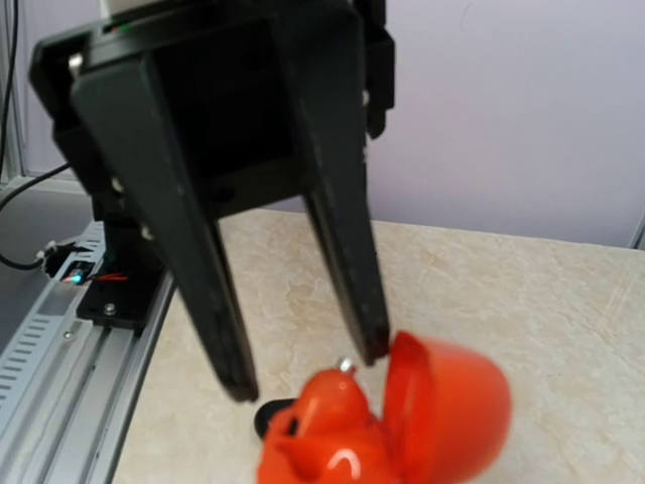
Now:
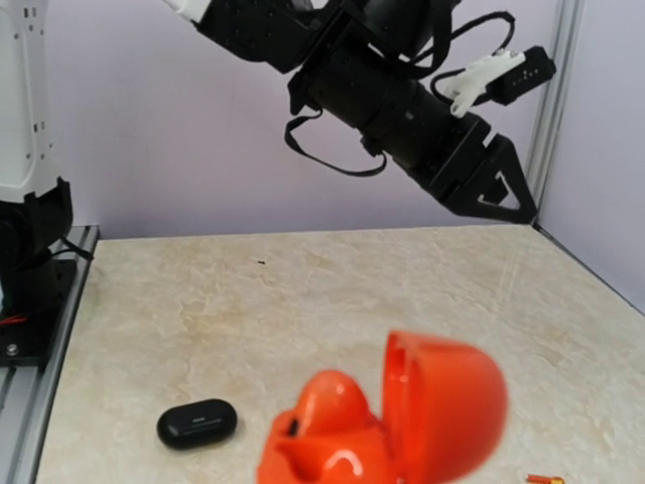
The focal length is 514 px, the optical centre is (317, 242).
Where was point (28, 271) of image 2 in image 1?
[137, 230]
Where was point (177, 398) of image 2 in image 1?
[277, 388]
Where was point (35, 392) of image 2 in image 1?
[129, 357]
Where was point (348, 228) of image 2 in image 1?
[462, 227]
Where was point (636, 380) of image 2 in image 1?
out of view
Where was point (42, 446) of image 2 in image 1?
[131, 417]
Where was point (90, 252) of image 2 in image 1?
hidden
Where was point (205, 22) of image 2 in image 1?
moved
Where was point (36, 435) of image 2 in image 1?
[126, 405]
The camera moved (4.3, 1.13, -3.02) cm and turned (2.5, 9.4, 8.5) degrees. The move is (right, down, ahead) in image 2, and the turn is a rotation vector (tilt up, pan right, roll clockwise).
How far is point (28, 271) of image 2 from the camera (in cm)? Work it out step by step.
Match in image 1: (137, 230)
Lens distortion: too large to triangulate
Estimated depth ≈ 49.4 cm
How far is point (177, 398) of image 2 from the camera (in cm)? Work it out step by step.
Match in image 1: (277, 388)
Lens distortion: too large to triangulate
Estimated depth ≈ 44.4 cm
